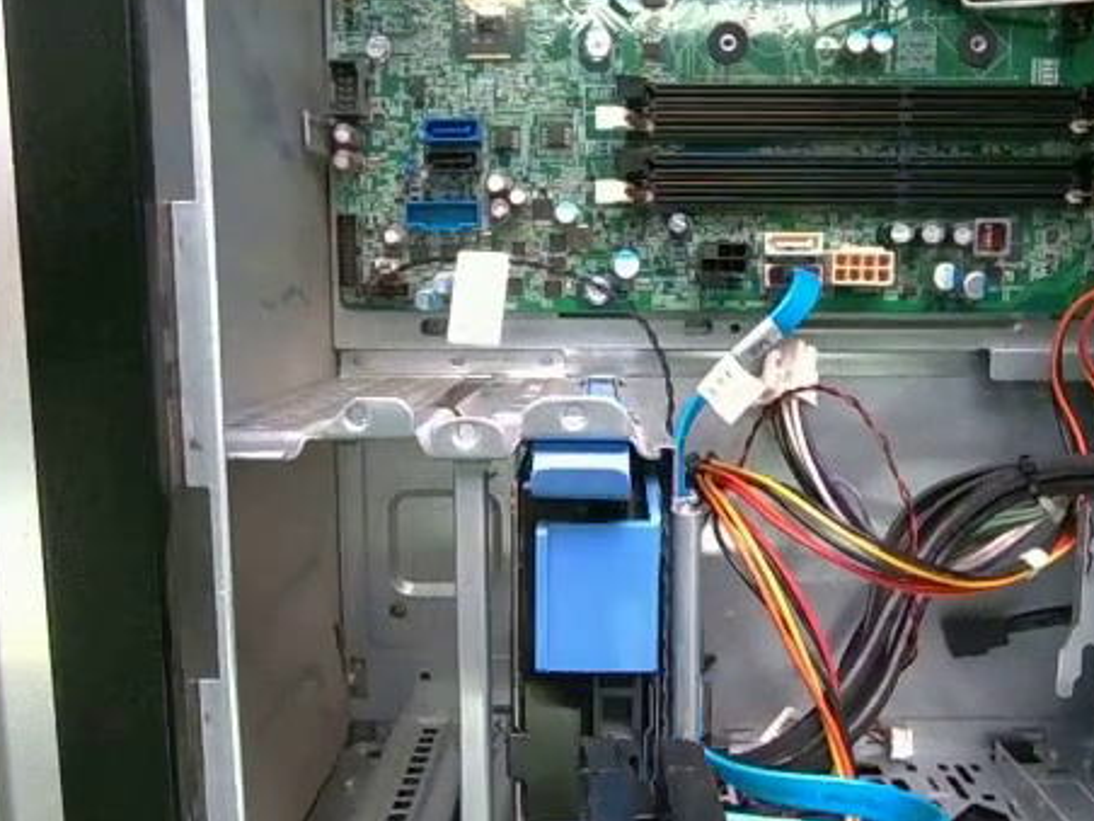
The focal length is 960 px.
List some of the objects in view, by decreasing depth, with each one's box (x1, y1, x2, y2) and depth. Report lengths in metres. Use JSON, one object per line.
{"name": "blue flat cable", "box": [673, 269, 823, 496], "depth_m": 0.253}
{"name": "red and yellow wire", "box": [697, 460, 1075, 598], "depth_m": 0.251}
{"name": "red and yellow wire", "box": [695, 470, 854, 777], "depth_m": 0.250}
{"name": "blue plastic drive bracket", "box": [532, 477, 663, 673], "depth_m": 0.165}

